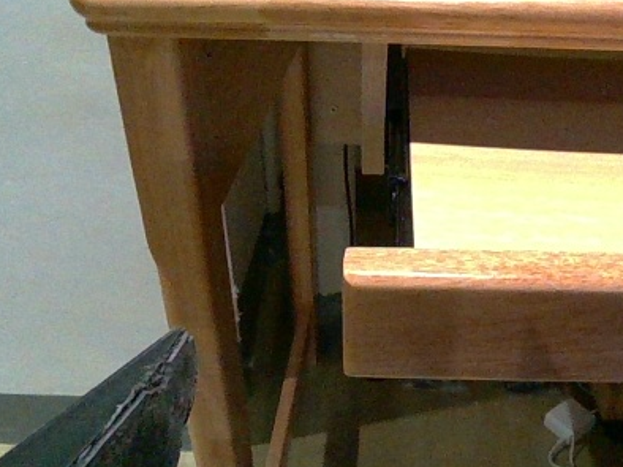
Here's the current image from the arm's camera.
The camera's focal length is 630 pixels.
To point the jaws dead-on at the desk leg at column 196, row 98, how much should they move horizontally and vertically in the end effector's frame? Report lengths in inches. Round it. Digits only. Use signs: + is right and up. -5, -2
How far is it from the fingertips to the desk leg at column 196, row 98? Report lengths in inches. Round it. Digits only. 11
